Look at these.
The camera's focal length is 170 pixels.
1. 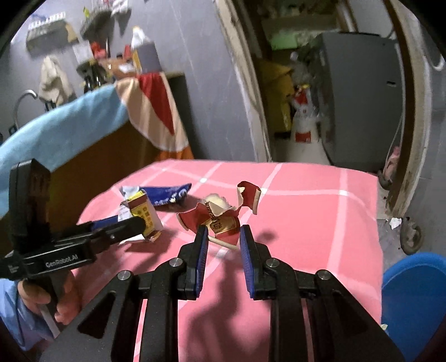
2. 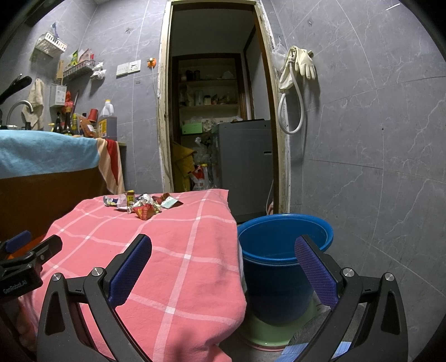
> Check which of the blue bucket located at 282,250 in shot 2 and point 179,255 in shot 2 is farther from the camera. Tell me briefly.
The blue bucket located at 282,250 in shot 2, by depth.
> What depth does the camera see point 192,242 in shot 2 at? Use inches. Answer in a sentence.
I'd estimate 10.7 in.
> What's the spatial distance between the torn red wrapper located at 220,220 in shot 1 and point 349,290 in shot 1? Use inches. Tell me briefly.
Roughly 4.5 in in a straight line.
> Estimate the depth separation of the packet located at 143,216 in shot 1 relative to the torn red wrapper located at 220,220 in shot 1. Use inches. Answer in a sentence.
My estimate is 1.6 in.
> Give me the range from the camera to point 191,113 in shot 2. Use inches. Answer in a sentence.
It's roughly 81.7 in from the lens.
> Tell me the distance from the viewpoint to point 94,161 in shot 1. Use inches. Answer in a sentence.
It's about 12.6 in away.
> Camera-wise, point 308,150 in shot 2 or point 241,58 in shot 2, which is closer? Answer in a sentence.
Point 308,150 in shot 2 is in front.
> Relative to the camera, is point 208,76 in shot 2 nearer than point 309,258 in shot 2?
no
